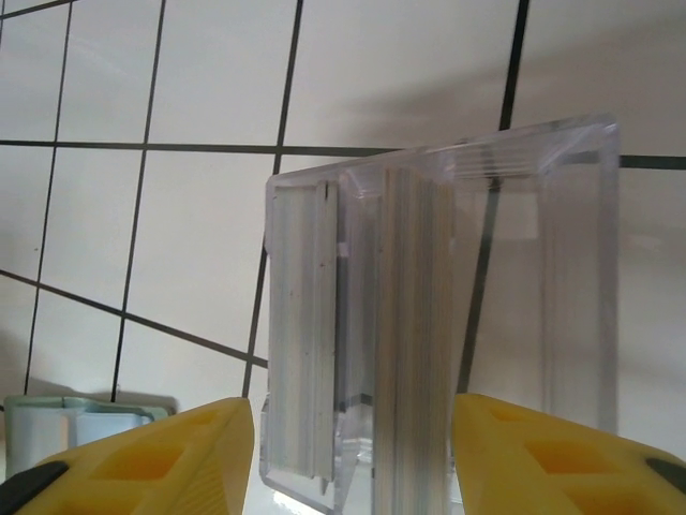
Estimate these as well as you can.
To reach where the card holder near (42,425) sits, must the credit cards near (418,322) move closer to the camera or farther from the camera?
farther
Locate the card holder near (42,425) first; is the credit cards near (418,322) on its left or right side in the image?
right
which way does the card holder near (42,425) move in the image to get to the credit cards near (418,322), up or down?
up
